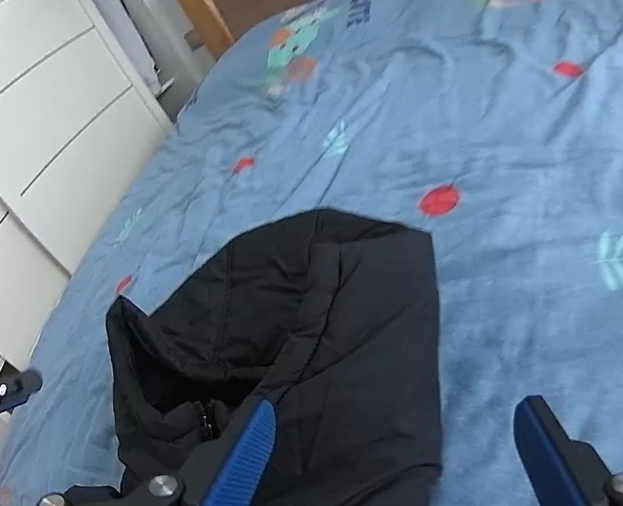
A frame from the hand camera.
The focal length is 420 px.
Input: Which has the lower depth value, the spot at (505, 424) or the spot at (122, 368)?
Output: the spot at (505, 424)
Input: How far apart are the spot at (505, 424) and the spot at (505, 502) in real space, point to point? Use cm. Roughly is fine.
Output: 5 cm
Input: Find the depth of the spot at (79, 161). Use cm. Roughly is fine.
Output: 123 cm
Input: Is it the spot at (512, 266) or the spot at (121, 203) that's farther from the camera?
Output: the spot at (121, 203)
